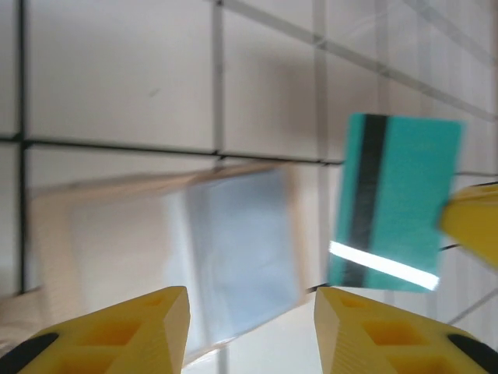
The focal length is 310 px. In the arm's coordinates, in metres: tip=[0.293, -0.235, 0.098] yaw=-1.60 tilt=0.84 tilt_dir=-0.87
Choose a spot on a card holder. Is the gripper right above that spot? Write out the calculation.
Card holder: at (117, 241)
Going straight down, the gripper lands at: (150, 263)
Gap right in the image ≈ -0.016 m
Gap up in the image ≈ 0.012 m
Image right, in the arm's axes = (cos(yaw), sin(yaw)) = (cos(-1.60), sin(-1.60)) = (-0.029, -1.000)
Image up, in the arm's axes = (-sin(yaw), cos(yaw)) = (1.000, -0.029)
Move = gap right · image right + gap up · image up = -0.016 · (-0.029, -1.000) + 0.012 · (1.000, -0.029) = (0.012, 0.016) m
Target = tip + move = (0.293, -0.235) + (0.012, 0.016) = (0.305, -0.219) m
Length of the move = √(0.012² + 0.016²) = 0.02000 m
Lined up (within 0.02 m)? 0.02000 ≥ 0.02, so no
